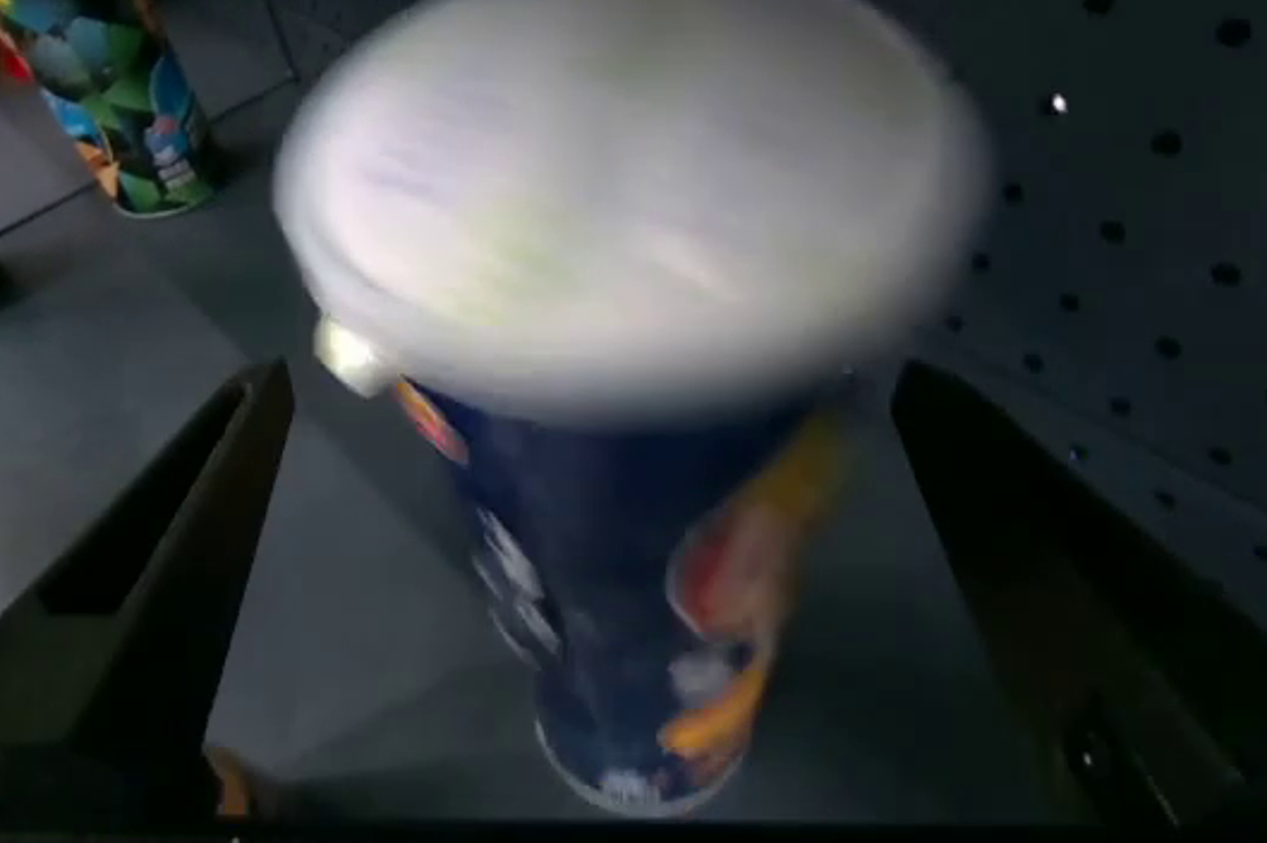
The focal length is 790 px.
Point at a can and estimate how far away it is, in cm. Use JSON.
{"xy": [82, 27], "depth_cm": 33.8}
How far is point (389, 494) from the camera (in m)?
0.300
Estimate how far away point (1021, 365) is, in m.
0.236
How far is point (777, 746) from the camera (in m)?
0.225
